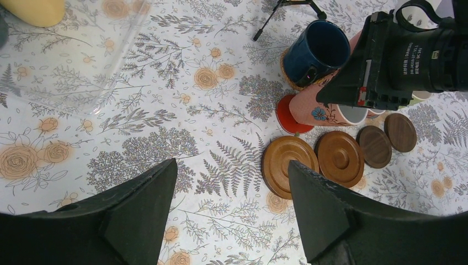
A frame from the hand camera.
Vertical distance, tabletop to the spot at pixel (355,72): 171mm
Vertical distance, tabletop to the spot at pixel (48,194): 0mm
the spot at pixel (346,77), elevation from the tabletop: 158mm
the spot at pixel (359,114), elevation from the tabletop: 115mm
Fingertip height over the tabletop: 223mm
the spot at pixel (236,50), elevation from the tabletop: 0mm
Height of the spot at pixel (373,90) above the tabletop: 199mm
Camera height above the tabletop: 365mm
